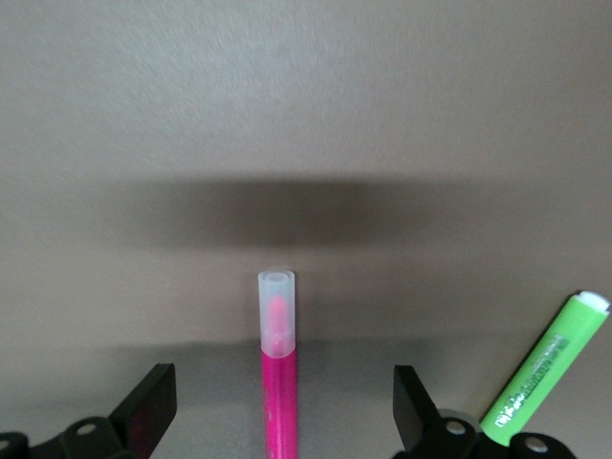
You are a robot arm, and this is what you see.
Prompt: Pixel (x=366, y=356) and the pink marker at pixel (x=278, y=378): distance (m)? A rough figure will do.
Response: 0.04 m

Prompt: Report the point-to-point distance between pixel (x=58, y=275) and pixel (x=244, y=14). In m, please. A rough figure will do.
Response: 0.12 m

Prompt: Need depth of pixel (x=58, y=275) from the camera. In m, please. A rough figure will do.
Response: 0.15 m

Prompt: How far away from the viewer does the pink marker at pixel (x=278, y=378) sit (m)? A rough figure will do.
Response: 0.17 m

Prompt: How far off is pixel (x=580, y=226) from pixel (x=205, y=277) (m)? A rough figure will do.
Response: 0.17 m

Prompt: I'm wondering how far pixel (x=43, y=403) is from pixel (x=219, y=139). In m, please. A rough figure will do.
Response: 0.15 m

